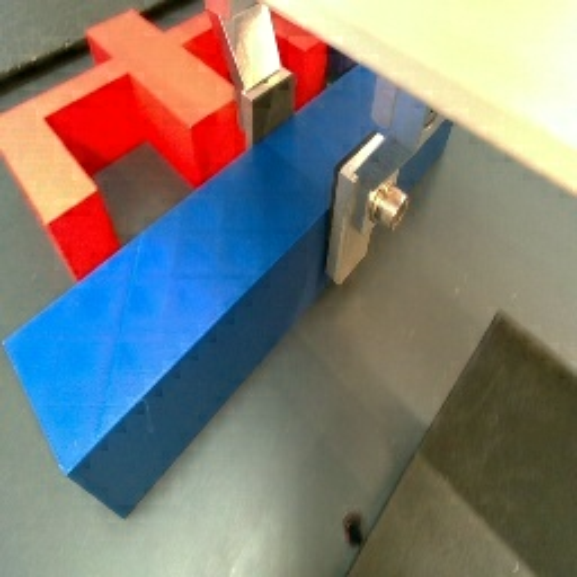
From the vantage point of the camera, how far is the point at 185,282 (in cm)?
10.1

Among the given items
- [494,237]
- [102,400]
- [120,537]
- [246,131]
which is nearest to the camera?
[102,400]

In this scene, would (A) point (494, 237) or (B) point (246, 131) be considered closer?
(B) point (246, 131)

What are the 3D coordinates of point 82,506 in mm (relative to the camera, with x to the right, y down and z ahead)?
(-63, 51, 110)

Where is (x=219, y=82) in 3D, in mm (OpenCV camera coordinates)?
(-30, -76, 170)

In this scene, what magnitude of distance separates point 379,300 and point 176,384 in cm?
8.8

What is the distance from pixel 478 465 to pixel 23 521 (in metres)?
0.138

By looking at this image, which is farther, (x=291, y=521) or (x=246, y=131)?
(x=246, y=131)

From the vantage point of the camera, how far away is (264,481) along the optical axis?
0.114 meters

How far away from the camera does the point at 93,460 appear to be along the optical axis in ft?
0.270

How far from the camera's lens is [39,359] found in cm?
9.0

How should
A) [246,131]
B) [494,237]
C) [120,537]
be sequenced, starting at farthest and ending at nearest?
[494,237] > [246,131] > [120,537]

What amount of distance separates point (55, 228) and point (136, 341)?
6.3cm

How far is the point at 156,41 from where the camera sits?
189 mm

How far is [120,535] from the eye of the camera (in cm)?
10.6

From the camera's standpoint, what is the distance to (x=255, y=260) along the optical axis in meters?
0.105

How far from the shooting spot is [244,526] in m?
0.107

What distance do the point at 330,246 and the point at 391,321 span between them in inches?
1.55

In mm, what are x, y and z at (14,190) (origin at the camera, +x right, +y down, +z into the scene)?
(-136, -39, 178)

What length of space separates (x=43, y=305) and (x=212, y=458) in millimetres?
89

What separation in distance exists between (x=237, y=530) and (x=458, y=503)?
6.7 centimetres

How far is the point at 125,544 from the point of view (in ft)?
0.344

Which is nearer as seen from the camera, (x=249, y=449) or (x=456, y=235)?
(x=249, y=449)
